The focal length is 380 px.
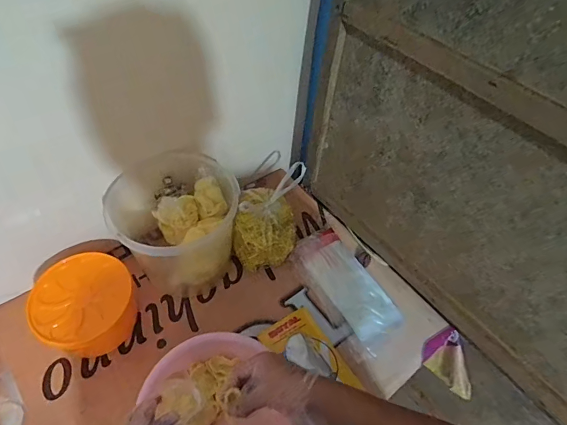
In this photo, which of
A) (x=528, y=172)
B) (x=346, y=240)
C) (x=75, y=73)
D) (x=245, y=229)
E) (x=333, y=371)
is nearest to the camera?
(x=528, y=172)

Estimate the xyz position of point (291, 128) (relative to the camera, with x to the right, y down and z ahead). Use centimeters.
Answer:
(2.0, -22.6, 103.9)

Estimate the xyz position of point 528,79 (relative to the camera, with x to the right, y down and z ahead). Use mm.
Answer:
(316, -172, 520)

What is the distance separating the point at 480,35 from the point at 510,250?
1.147 ft

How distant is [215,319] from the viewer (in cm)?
102.6

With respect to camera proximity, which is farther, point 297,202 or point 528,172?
point 297,202

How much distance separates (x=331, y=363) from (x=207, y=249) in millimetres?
346

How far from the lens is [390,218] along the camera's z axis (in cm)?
86.1

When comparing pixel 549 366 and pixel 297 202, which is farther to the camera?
pixel 297 202

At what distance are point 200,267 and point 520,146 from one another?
632mm

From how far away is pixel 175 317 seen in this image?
2.705 ft

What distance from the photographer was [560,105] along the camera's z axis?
50.2 centimetres

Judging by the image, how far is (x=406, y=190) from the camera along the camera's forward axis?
0.79 meters

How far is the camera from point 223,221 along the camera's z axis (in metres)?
0.76

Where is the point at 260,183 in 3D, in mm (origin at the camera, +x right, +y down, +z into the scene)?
(-67, -81, 1081)

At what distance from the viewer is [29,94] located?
2.156 ft

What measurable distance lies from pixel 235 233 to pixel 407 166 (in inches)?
15.41

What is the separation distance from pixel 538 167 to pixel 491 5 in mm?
229

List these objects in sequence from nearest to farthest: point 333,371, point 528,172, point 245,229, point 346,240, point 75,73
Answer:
point 528,172
point 75,73
point 333,371
point 245,229
point 346,240

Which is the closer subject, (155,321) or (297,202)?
(155,321)

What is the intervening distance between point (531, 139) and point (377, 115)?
28.6 cm

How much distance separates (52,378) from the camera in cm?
72.5

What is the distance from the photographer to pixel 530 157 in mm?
568
